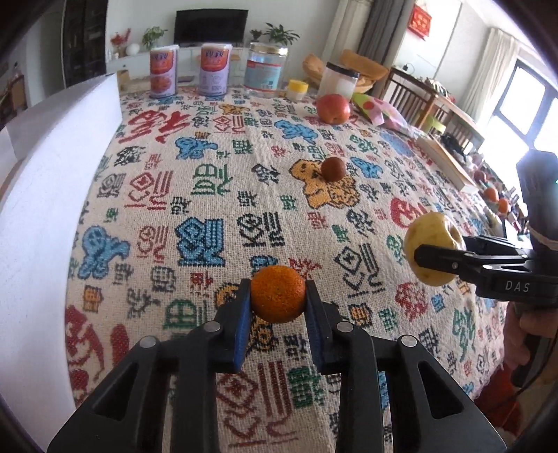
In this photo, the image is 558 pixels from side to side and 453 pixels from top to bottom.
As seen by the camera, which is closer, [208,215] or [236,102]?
[208,215]

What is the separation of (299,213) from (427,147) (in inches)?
20.09

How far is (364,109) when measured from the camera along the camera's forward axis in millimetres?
452

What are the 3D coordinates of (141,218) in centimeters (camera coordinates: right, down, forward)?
(-13.0, -1.2, 17.9)

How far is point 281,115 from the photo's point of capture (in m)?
0.367

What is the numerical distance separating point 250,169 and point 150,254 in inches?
5.95

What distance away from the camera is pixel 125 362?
50mm

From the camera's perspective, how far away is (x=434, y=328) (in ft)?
0.544

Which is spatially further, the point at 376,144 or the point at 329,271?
the point at 376,144

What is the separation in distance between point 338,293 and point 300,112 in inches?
14.92

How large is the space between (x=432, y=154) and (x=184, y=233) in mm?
613

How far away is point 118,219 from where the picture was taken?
172mm

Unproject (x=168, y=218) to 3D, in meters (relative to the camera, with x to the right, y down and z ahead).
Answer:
(-0.102, -0.012, 0.186)

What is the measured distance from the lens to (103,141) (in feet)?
0.697

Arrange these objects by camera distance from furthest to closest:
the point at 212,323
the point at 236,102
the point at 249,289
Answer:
the point at 236,102 → the point at 249,289 → the point at 212,323

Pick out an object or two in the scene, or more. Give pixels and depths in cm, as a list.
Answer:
- small round orange tangerine [278,293]: 11.0 cm

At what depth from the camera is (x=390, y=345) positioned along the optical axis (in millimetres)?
67

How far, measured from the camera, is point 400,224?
249 mm
